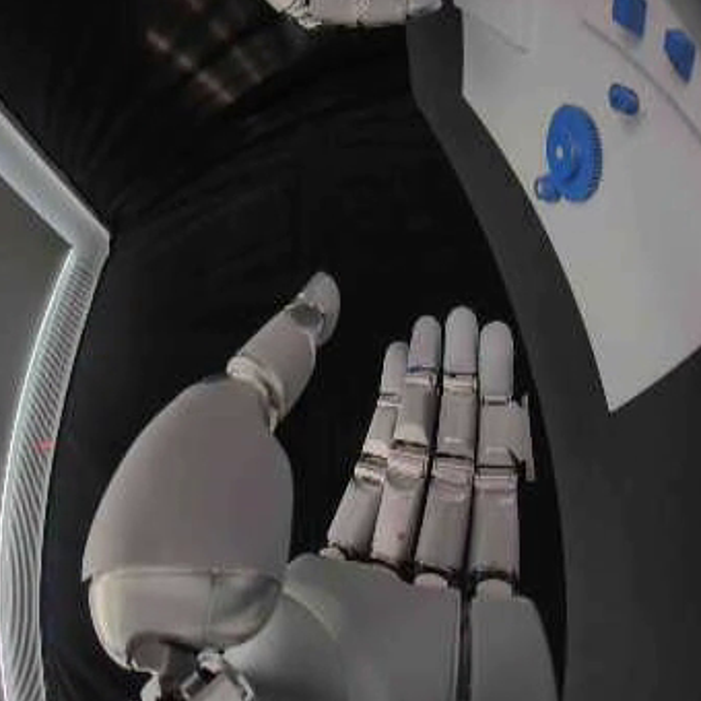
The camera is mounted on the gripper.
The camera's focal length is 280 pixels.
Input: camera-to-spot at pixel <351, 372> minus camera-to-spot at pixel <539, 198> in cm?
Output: Estimated 45.3 cm.
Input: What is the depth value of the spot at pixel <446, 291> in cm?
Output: It's about 69.1 cm away.
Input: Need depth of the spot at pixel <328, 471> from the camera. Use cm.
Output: Its depth is about 59.8 cm.
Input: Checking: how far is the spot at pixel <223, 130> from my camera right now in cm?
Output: Around 108.8 cm.
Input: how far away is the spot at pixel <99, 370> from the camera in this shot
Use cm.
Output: It's 97.3 cm away.
